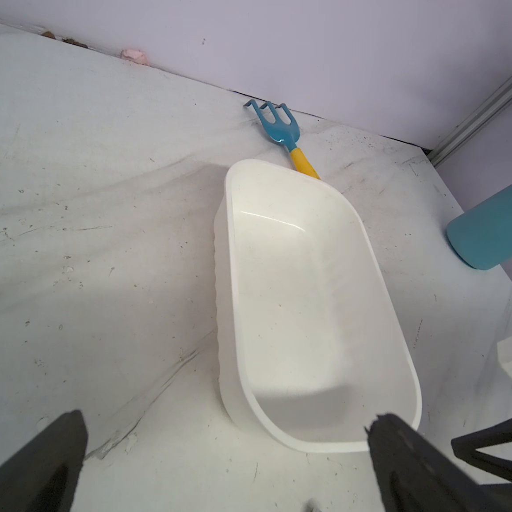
Which way is the yellow handle at [299, 159], left or right of the gripper jaws?
right
Looking at the gripper, is the garden fork at [284, 133] off to its left or its right?
right
Suppose you drive the end effector forward by 90 cm. Would you still come up short of the yellow handle at [299, 159]? Yes or no?
no
how far do I still have to push forward to be even with the garden fork at [284, 133]
42 cm
